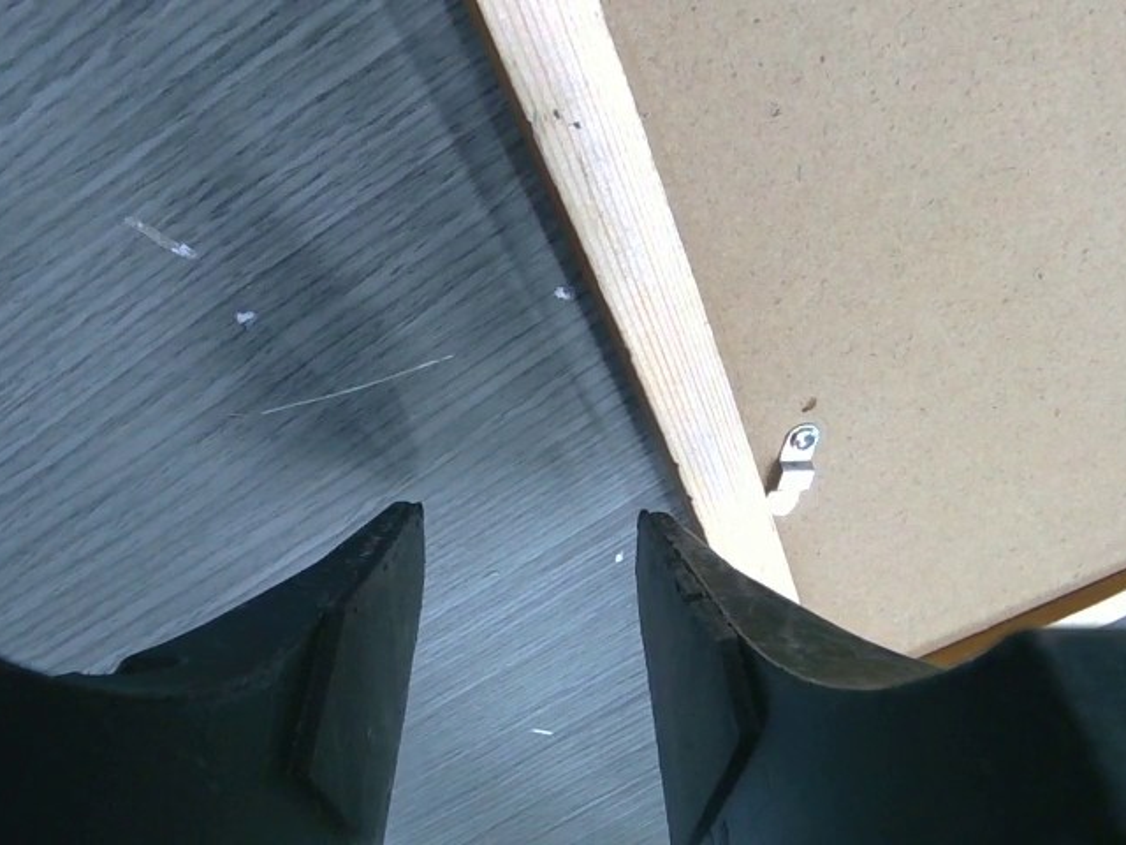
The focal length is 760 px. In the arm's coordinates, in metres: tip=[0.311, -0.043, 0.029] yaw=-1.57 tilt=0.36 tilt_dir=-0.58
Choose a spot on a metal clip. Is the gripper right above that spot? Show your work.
Metal clip: pixel (796, 470)
Spot straight below the gripper: (512, 471)
Gap right in the picture ≈ 0.060 m
Gap up in the picture ≈ -0.001 m
Picture right, in the arm's axes = (cos(yaw), sin(yaw)) = (cos(-1.57), sin(-1.57)) = (0.001, -1.000)
Picture up, in the arm's axes = (-sin(yaw), cos(yaw)) = (1.000, 0.001)
Move = gap right × picture right + gap up × picture up = 0.060 × (0.001, -1.000) + (-0.001) × (1.000, 0.001) = (-0.001, -0.060) m
Goal = tip + move = (0.311, -0.043) + (-0.001, -0.060) = (0.310, -0.103) m
Length of the move = √((-0.001)² + (-0.060)²) = 0.060 m
Lined up (within 0.02 m)? 0.060 ≥ 0.02, so no
